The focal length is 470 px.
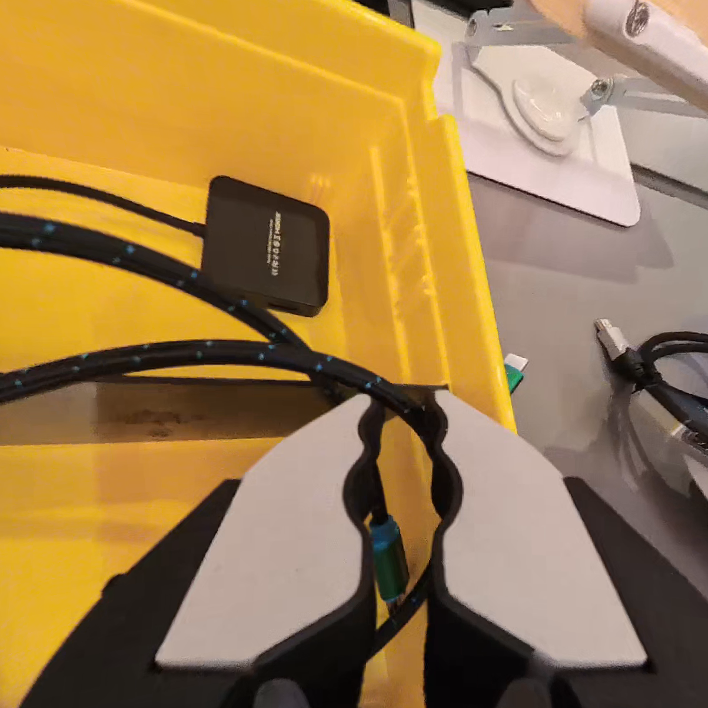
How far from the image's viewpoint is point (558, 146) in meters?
0.410

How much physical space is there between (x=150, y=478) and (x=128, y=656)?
152 millimetres

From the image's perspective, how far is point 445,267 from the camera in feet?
0.644

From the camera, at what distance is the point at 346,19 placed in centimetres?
20.6

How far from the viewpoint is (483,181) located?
0.367 metres

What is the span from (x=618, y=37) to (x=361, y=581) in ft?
0.935

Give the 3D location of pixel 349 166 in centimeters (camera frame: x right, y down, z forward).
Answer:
(0.1, -9.0, 26.2)

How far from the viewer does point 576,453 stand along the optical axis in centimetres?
30.0

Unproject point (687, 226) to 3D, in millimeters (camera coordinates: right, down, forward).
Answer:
(339, -124, 471)

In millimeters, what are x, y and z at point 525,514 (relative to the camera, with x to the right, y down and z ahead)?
(31, 29, 79)

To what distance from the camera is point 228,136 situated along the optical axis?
0.800ft

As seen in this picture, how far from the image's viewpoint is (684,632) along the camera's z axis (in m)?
0.055

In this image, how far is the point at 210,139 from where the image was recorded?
0.244m

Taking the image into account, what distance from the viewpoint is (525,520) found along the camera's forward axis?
7.7cm
